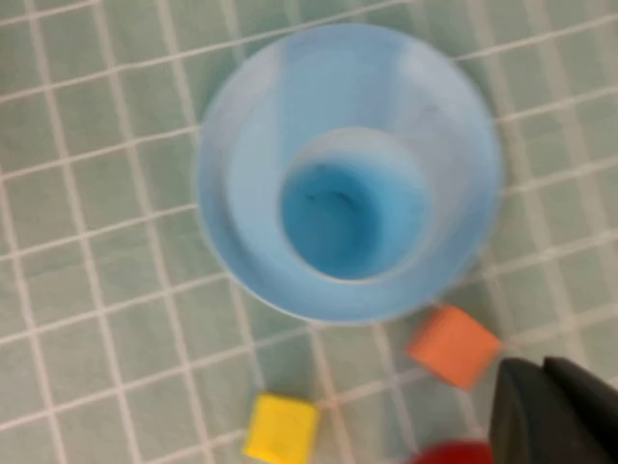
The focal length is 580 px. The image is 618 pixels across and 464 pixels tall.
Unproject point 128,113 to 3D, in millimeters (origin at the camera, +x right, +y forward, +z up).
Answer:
(-108, 368, 79)

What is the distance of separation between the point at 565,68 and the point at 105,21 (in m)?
0.304

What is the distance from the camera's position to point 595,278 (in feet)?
1.258

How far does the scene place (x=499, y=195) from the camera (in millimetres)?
384

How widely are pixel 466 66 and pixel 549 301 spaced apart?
164 mm

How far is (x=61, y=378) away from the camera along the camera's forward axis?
0.347 meters

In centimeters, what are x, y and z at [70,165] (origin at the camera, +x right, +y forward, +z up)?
(-14.2, 36.2, 4.5)

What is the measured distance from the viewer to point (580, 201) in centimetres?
38.8

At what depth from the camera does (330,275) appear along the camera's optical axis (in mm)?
368

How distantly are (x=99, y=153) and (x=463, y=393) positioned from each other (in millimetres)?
272

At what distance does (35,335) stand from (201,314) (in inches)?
3.82

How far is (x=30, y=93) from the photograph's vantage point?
0.366 m

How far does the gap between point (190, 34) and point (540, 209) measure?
25.4 cm

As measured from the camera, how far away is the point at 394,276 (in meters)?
0.370

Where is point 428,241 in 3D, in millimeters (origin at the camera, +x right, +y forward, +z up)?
(82, 377, -2)

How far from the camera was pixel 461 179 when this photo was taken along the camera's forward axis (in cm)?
38.4

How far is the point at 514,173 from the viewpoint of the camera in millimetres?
387

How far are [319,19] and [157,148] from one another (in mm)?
136
